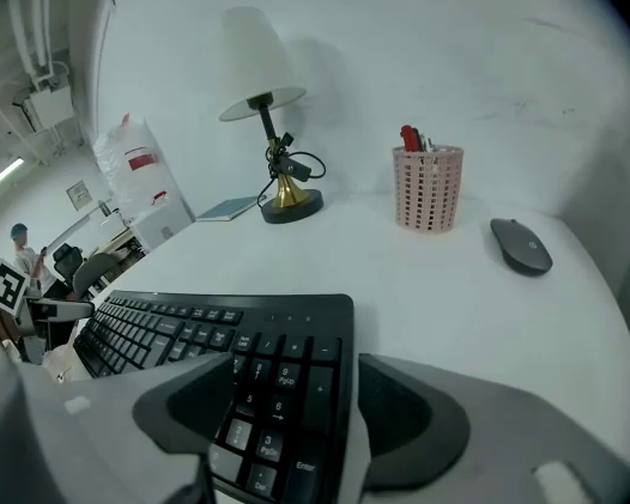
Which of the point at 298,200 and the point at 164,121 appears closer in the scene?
the point at 298,200

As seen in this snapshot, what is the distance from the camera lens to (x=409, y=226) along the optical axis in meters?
0.244

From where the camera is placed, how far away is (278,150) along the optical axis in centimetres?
31.1

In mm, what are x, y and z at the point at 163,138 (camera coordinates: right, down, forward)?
(-680, -547, 598)

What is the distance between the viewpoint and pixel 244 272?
245 mm

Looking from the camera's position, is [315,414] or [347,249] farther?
[347,249]

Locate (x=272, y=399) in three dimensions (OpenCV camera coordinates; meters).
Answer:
(-0.022, 0.083, 0.082)

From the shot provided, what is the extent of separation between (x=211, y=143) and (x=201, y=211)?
1.338 ft

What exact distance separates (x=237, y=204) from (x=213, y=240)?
20.3cm

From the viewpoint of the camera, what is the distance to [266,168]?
0.474 m

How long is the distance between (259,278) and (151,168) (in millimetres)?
1008

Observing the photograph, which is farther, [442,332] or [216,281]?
[216,281]

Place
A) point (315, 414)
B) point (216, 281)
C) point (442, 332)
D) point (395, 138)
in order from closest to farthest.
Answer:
point (315, 414) < point (442, 332) < point (216, 281) < point (395, 138)

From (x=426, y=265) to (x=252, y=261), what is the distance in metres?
0.234

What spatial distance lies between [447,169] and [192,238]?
0.535m

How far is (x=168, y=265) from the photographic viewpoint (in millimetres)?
327

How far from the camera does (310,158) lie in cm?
39.9

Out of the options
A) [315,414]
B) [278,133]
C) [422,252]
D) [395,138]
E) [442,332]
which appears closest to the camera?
[315,414]

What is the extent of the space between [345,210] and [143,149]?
1064mm

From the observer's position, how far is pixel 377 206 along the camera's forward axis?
0.330 m

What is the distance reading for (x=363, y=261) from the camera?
0.217m

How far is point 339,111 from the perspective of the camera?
0.309 meters

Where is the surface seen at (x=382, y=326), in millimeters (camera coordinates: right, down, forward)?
(58, 62, 144)
